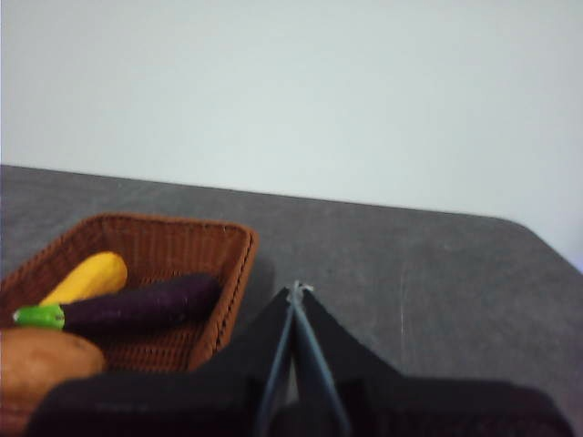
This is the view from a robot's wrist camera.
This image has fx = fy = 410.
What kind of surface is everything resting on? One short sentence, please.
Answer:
Everything rests on a dark grey tabletop.
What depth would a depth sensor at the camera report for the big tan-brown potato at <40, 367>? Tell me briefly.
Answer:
25.7 cm, roughly.
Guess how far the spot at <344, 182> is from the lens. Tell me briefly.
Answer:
Approximately 78.1 cm.
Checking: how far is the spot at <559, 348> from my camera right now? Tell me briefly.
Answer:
I'd estimate 43.2 cm.
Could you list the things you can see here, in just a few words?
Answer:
Brown basket, eggplant, yellow item, potato-like item, gripper
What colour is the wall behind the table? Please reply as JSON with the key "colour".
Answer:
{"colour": "white"}
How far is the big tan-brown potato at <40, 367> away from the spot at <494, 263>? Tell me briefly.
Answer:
Looks like 56.7 cm.
